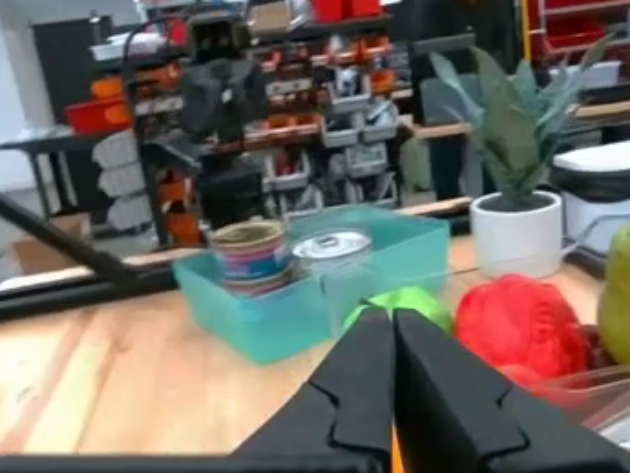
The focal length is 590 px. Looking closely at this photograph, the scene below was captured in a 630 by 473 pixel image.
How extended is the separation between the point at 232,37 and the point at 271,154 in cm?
181.0

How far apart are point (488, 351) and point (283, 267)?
305 mm

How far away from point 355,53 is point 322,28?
0.158 m

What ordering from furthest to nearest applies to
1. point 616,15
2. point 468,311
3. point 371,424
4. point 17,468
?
point 616,15 > point 468,311 > point 371,424 > point 17,468

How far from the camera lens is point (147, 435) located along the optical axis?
45.3 cm

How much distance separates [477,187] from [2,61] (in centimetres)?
418.4

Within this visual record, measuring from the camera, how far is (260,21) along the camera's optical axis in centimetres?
229.9

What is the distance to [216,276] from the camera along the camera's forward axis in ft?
2.155

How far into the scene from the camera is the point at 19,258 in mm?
3374

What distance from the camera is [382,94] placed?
233.3 centimetres

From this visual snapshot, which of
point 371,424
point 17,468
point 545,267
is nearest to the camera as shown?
point 17,468

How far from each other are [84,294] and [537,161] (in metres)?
0.554

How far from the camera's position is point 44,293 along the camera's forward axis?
30.85 inches

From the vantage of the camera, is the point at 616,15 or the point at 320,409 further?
the point at 616,15

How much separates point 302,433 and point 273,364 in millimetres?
480

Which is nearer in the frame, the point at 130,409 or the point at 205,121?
the point at 130,409

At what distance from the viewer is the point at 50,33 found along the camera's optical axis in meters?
3.708

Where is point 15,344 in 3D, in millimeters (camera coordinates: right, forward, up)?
(-332, 663, -120)

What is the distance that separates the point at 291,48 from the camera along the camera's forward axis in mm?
2273

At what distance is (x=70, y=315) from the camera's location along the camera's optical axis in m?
0.725

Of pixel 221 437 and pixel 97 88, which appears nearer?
pixel 221 437

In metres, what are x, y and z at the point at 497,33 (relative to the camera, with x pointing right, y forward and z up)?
(0.725, 2.322, 0.805)

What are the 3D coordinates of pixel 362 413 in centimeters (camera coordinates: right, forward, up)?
(0.5, 6.6, -2.0)
